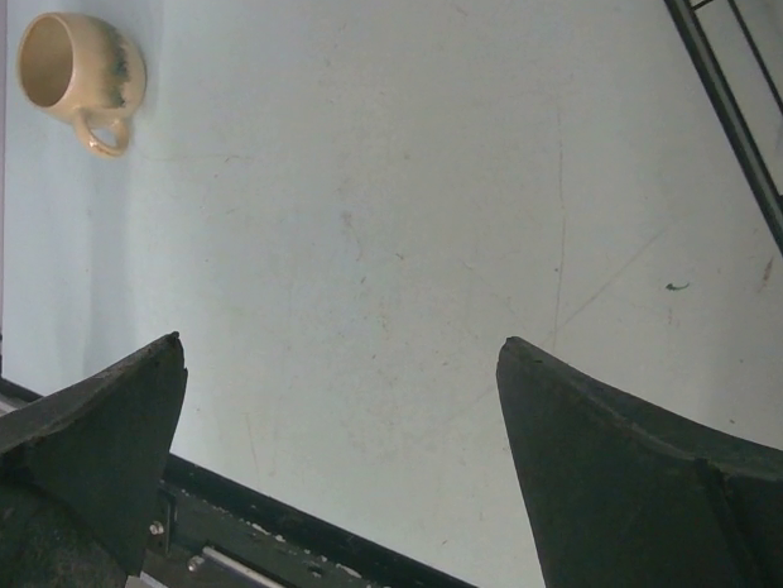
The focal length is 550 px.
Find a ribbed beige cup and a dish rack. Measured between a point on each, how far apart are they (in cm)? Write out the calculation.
Ribbed beige cup: at (82, 76), depth ≈ 46.9 cm
Dish rack: at (777, 34), depth ≈ 30.0 cm
Offset in the image plane ≈ 47.0 cm
Depth offset = 46.9 − 30.0 = 16.9 cm
Total distance = √(offset in the image plane² + depth offset²) = √(47.0² + 16.9²) = 49.9 cm
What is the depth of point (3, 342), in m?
0.722
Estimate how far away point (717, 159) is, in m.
0.318
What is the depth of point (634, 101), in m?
0.337
